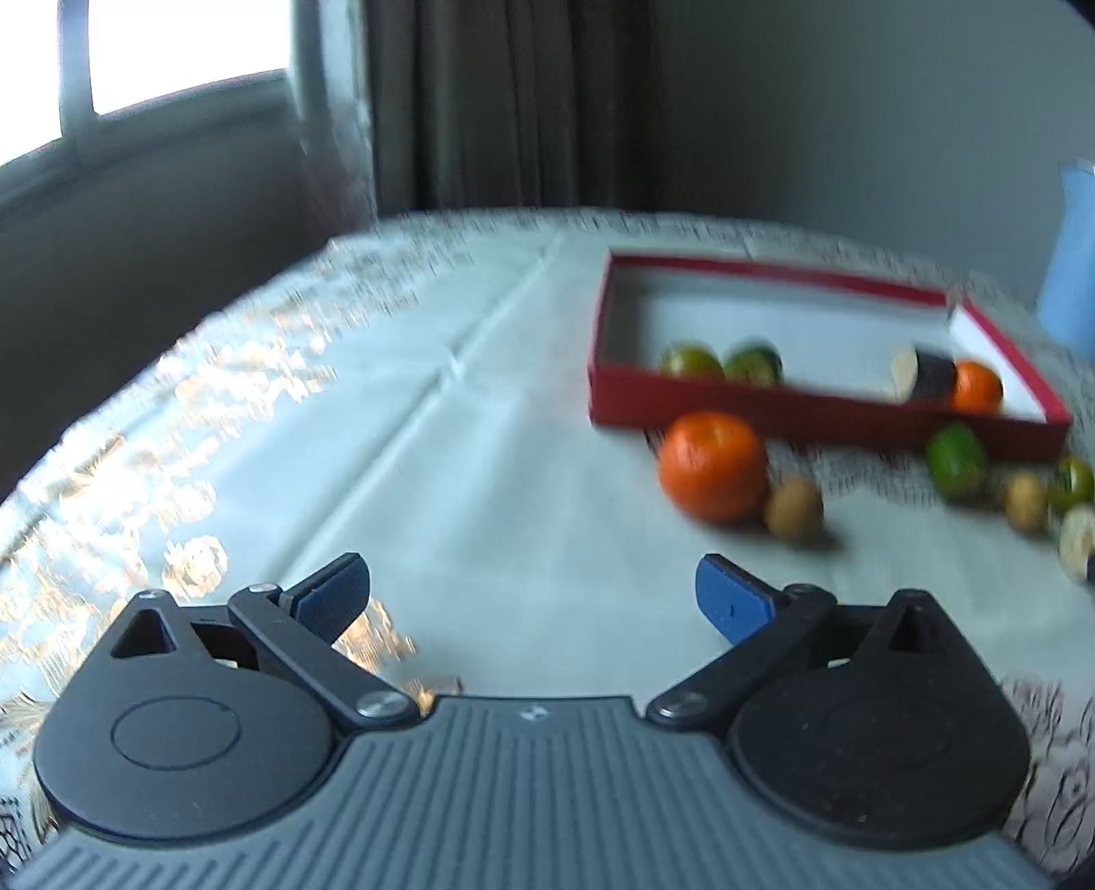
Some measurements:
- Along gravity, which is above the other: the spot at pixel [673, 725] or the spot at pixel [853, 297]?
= spot at pixel [673, 725]
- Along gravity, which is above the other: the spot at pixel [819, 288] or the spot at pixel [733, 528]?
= spot at pixel [819, 288]
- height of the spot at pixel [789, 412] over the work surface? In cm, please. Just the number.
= 1.9
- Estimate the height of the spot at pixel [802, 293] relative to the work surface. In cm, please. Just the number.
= 1.5
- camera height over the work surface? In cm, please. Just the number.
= 14.7
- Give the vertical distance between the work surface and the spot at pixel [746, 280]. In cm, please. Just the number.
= 1.9
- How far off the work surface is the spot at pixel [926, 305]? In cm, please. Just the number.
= 2.3
